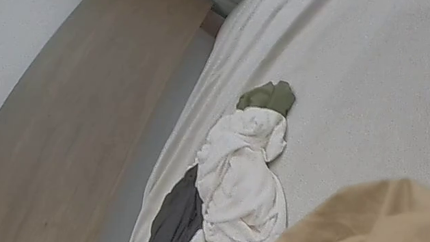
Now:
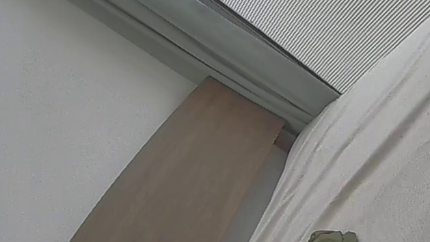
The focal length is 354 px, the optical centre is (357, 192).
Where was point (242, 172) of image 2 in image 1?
[166, 56]
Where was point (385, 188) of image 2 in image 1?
[322, 34]
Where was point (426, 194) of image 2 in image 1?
[370, 27]
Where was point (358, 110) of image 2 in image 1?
out of view
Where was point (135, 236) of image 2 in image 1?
[50, 129]
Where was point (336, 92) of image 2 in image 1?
out of view
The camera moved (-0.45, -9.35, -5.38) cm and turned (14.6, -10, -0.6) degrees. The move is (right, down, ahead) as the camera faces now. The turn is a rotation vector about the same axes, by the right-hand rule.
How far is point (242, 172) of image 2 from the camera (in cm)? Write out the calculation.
Match in image 1: (166, 56)
Lens distortion: too large to triangulate
Estimated depth ≈ 128.8 cm
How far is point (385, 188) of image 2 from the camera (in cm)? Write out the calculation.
Match in image 1: (322, 34)
Lens distortion: too large to triangulate
Estimated depth ≈ 59.8 cm
